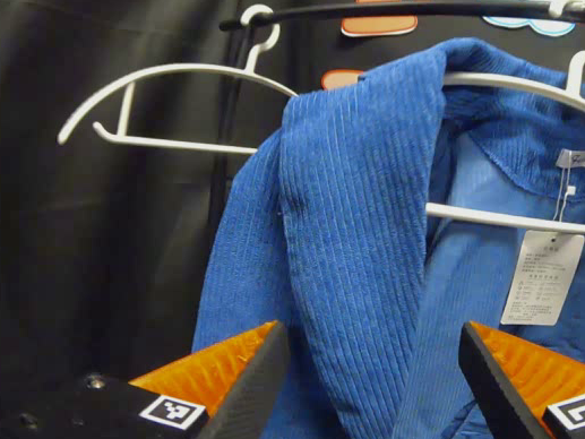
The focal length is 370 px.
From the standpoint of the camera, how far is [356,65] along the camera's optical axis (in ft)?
2.412

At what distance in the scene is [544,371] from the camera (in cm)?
9.0

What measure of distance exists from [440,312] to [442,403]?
0.425ft

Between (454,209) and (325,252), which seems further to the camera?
(454,209)

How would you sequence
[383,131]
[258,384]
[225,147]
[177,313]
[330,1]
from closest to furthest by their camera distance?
1. [258,384]
2. [383,131]
3. [225,147]
4. [330,1]
5. [177,313]

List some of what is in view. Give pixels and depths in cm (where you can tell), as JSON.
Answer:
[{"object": "blue ribbed garment", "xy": [359, 260], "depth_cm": 15.2}, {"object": "empty white hanger", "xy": [154, 108]}, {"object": "dark rail", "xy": [448, 8], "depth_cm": 22.1}]

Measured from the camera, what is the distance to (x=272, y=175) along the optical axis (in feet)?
0.582

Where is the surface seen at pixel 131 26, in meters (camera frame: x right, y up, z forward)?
(-0.368, 0.420, 0.606)

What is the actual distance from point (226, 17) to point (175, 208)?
1.905 feet

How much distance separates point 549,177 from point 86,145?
72.0cm

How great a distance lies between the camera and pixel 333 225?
0.155m

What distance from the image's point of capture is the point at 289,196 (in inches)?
6.54

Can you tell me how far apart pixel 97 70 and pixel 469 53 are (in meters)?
0.677

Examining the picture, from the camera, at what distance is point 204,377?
0.111 metres

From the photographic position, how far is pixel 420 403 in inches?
10.25

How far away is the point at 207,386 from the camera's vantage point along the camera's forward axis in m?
0.106

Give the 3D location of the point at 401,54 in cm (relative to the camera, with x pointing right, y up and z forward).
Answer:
(22.6, 40.4, 68.2)

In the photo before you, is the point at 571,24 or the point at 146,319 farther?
the point at 146,319
